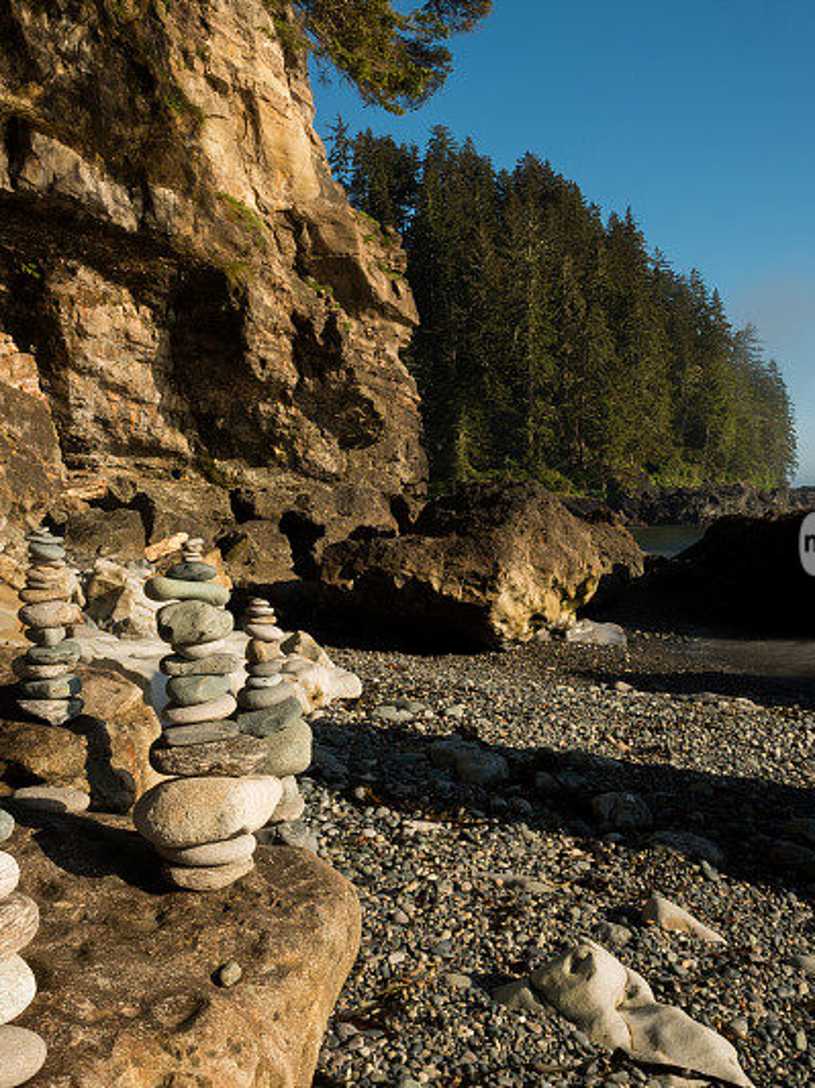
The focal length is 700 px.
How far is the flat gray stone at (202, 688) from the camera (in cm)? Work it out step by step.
Endpoints: (166, 692), (231, 688)
Physical size: about 33.4 cm
Size in pixels = sqrt((231 - 166)^2 + (692 - 688)^2) = 65 px
Distance = focal length * physical size / size in pixels = 700 * 33.4 / 65 = 359.7 cm
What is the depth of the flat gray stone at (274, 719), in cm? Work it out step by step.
Endpoints: (239, 727), (302, 710)
Physical size: about 38.2 cm
Size in pixels = sqrt((302 - 239)^2 + (727 - 710)^2) = 65 px
Distance = focal length * physical size / size in pixels = 700 * 38.2 / 65 = 411.4 cm
